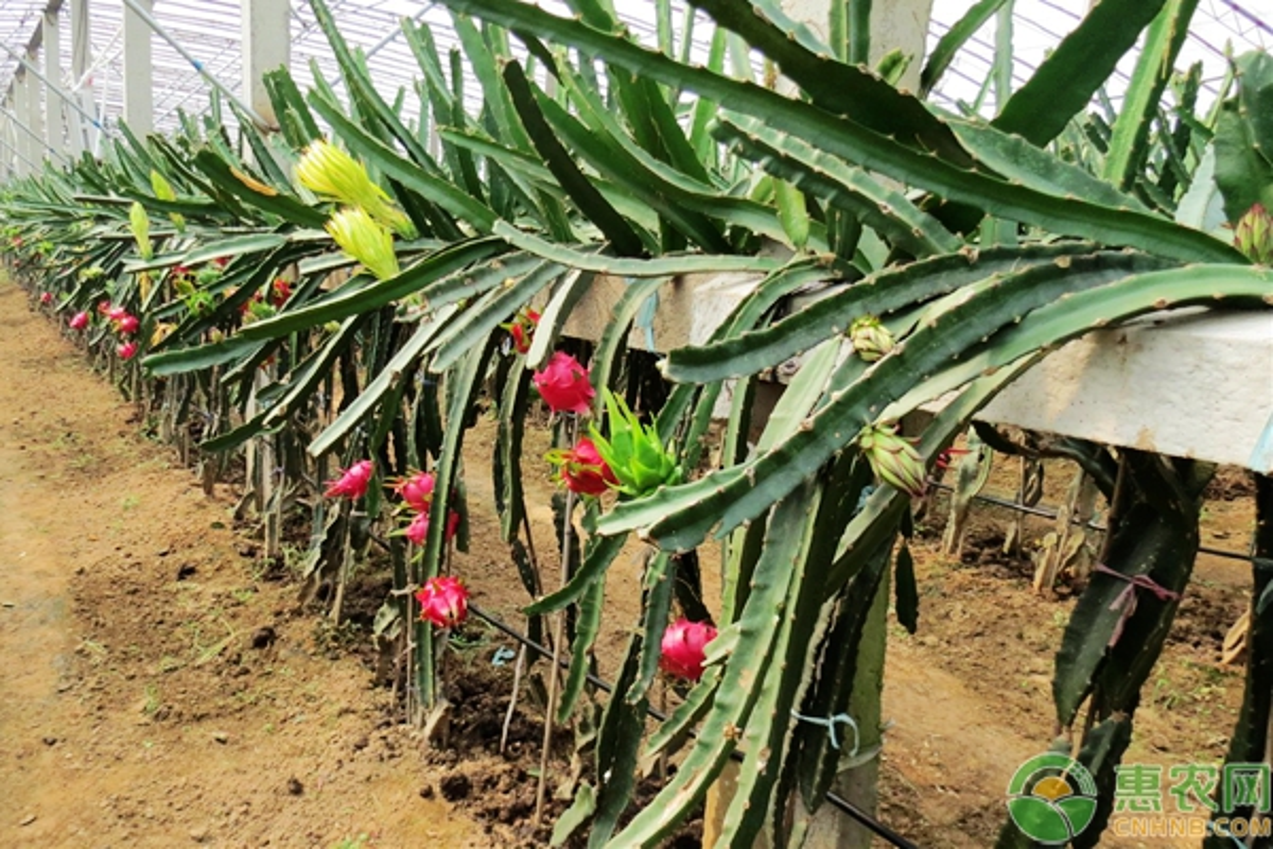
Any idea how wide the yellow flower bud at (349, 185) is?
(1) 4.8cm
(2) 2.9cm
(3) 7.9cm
3

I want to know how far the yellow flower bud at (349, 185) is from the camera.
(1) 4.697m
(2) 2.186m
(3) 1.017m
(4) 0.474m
2

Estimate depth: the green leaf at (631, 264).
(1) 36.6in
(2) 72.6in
2

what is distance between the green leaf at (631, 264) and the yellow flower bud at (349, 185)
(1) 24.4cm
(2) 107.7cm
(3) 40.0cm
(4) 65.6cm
4

